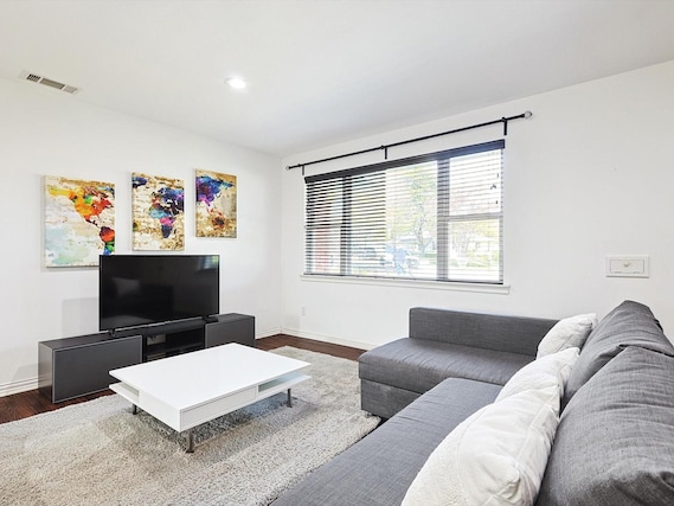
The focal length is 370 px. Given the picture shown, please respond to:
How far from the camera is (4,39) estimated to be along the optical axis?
237cm

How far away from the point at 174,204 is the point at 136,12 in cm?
215

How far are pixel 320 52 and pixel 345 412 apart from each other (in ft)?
7.94

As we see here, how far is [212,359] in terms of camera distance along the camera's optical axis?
2.70 m

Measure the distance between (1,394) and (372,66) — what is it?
3.78 m

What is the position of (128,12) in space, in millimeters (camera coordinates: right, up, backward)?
(-1155, 1334, -2072)

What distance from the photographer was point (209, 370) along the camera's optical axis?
2.45 meters

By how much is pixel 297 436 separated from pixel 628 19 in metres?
3.08

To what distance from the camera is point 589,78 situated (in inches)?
110

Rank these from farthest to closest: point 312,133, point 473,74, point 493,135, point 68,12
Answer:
point 312,133 → point 493,135 → point 473,74 → point 68,12

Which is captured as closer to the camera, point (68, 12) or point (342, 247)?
point (68, 12)

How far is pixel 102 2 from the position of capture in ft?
6.57

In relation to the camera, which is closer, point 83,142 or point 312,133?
point 83,142

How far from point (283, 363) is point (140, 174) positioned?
246cm

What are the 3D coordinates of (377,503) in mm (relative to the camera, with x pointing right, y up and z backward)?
(115, -709, -1047)

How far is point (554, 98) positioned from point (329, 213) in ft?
8.53

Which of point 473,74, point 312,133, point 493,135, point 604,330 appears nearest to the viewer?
point 604,330

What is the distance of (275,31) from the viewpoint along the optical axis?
7.32 ft

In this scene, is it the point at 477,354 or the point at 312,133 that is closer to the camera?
the point at 477,354

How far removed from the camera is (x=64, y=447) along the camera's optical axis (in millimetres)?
2108

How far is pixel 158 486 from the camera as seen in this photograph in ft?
5.75

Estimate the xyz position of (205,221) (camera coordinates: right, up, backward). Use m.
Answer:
(-1.49, 0.36, -4.22)

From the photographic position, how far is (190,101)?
327cm
